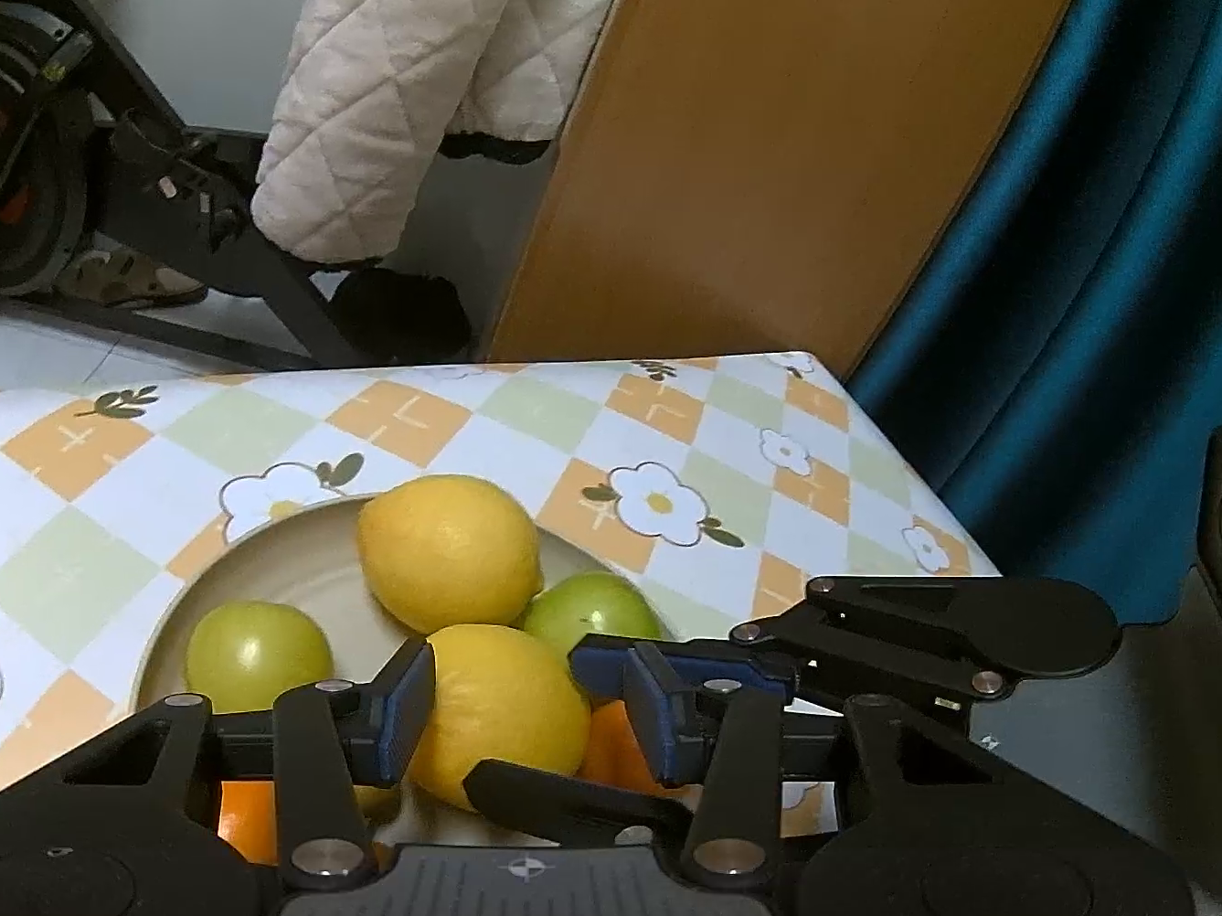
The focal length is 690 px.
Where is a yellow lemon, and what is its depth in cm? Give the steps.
Pixel: (450, 546)
Endpoints: (361, 564), (537, 540)
Size in pixels = √((537 − 361)² + (564 − 540)²) = 178 px
Actual size ≈ 6.0 cm
Depth = focal length × actual size ÷ size in pixels = 690 × 6.0 ÷ 178 = 23.3 cm
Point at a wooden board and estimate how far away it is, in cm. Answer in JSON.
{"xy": [815, 58], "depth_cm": 38.2}
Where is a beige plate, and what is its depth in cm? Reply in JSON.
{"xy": [302, 562], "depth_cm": 23.7}
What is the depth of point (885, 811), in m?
0.062
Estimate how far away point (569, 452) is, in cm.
35.2
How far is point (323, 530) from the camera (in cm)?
24.3
